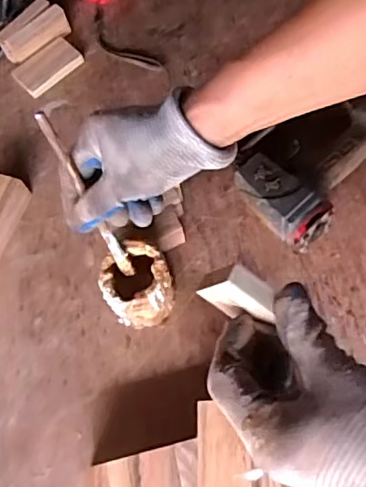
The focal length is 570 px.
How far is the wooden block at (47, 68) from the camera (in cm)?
73.0
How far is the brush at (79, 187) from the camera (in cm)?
48.6
